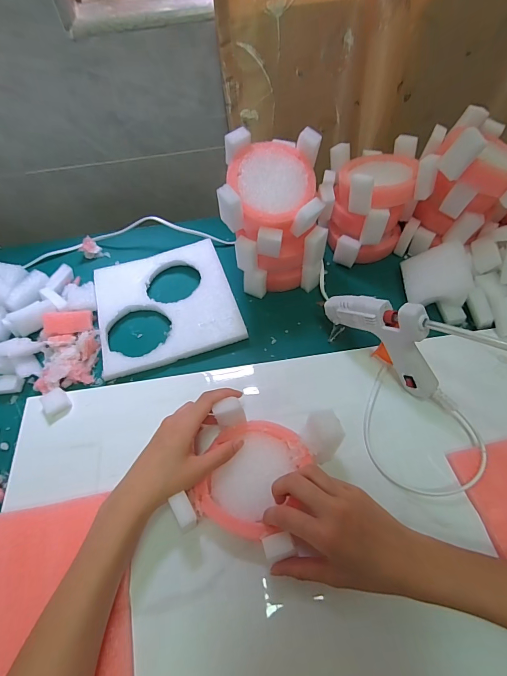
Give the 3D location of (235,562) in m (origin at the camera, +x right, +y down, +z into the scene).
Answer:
(-0.015, 0.197, 0.312)

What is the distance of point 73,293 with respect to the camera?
1.572 feet

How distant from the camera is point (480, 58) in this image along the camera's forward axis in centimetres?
56.3

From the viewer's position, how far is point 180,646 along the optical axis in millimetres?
283

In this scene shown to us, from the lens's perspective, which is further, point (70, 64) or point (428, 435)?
point (70, 64)

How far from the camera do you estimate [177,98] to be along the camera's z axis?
1.855ft

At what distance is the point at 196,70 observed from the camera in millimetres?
531

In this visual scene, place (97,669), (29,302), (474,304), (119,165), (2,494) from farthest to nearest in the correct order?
(119,165) > (29,302) > (474,304) > (2,494) > (97,669)

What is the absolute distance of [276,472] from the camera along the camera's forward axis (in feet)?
1.081

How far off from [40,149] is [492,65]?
29.25 inches

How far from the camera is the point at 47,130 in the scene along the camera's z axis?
566 millimetres

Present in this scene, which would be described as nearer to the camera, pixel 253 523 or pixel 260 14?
pixel 253 523

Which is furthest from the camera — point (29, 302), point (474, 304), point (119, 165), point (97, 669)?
point (119, 165)

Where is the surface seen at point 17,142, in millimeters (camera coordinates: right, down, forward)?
(-377, -312, 569)

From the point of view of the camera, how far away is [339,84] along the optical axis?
1.860 feet

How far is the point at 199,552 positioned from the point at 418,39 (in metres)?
0.724

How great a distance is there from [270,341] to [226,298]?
0.081 meters

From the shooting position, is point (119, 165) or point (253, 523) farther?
point (119, 165)

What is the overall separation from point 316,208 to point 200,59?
0.335 m

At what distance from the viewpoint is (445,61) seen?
1.849 feet

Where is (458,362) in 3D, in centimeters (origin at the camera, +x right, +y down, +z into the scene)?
(23.0, 2.8, 39.9)

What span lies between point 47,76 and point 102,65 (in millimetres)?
81

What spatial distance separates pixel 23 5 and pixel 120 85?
0.433 feet
